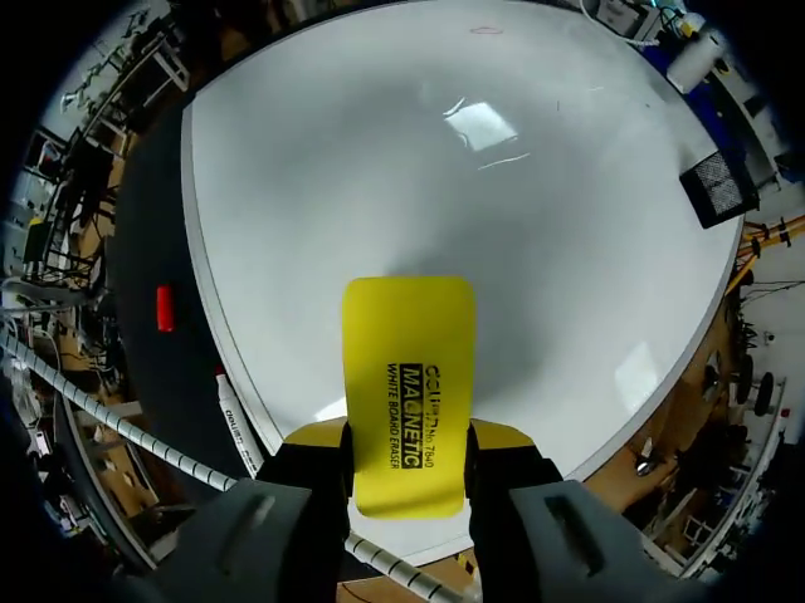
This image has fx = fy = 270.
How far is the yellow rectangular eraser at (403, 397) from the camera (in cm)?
9.5
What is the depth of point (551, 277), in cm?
15.0
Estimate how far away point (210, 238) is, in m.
0.160
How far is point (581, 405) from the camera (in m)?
0.142
